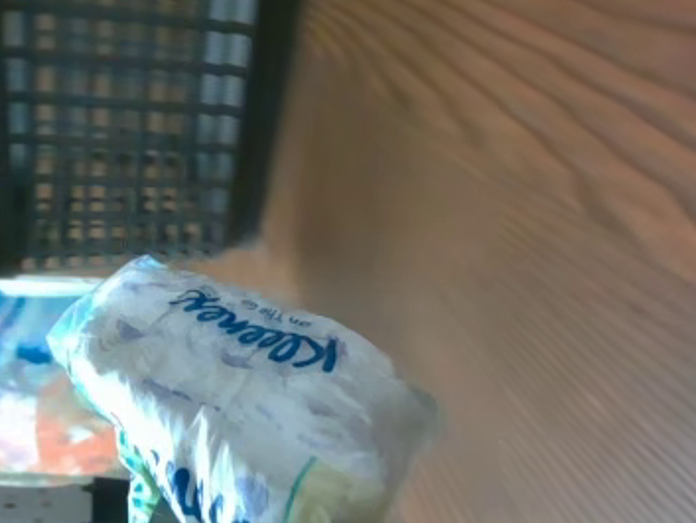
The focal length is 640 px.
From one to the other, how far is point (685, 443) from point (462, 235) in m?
0.14

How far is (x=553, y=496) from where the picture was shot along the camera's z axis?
0.809 ft

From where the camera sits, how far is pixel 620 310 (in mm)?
225

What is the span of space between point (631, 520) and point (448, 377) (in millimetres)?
114

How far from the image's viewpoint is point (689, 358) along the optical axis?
0.20 metres

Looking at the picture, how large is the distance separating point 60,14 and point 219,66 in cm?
13.8

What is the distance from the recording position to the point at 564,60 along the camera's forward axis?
25.6 cm

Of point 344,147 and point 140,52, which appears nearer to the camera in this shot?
point 344,147

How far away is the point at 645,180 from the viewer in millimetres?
219

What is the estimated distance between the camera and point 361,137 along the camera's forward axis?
1.411 feet

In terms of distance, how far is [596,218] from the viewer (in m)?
0.24

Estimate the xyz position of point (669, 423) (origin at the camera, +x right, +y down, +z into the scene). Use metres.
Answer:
(0.093, 0.048, 0.204)

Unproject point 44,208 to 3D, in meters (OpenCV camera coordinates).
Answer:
(-0.274, -0.049, 0.545)

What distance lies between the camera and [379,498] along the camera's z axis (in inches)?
2.72

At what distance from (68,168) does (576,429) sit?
465 mm

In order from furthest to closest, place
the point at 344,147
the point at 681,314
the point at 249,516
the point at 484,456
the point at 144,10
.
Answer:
the point at 144,10, the point at 344,147, the point at 484,456, the point at 681,314, the point at 249,516

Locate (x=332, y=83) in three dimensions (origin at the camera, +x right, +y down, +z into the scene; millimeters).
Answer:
(-13, -131, 482)

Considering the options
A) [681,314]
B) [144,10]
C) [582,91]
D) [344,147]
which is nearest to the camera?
[681,314]

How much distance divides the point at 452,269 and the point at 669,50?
13.4cm

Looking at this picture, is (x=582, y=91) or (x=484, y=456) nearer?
(x=582, y=91)

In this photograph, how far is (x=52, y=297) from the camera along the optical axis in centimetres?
99.4
